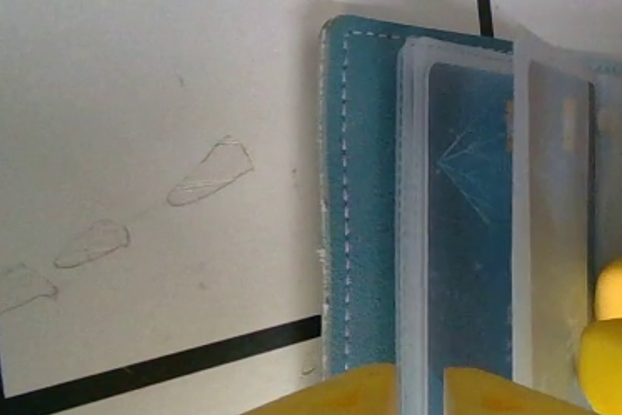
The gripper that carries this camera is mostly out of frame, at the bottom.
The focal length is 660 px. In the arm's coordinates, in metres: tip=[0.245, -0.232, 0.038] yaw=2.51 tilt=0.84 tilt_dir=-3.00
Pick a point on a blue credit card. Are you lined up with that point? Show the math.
Blue credit card: pixel (469, 100)
Going straight down, the gripper lands at: (321, 365)
Offset right in the image ≈ 0.027 m
Offset up in the image ≈ 0.048 m
Image right, in the arm's axes = (cos(yaw), sin(yaw)) = (cos(2.51), sin(2.51)) = (-0.807, 0.590)
Image up, in the arm's axes = (-sin(yaw), cos(yaw)) = (-0.590, -0.807)
Move = offset right * image right + offset up * image up = 0.027 * (-0.807, 0.590) + 0.048 * (-0.590, -0.807) = (-0.050, -0.023) m
Target = tip + move = (0.245, -0.232) + (-0.050, -0.023) = (0.195, -0.255) m
Length of the move = sqrt((-0.050)^2 + (-0.023)^2) = 0.055 m
Lined up (within 0.02 m)? 0.055 >= 0.02, so no
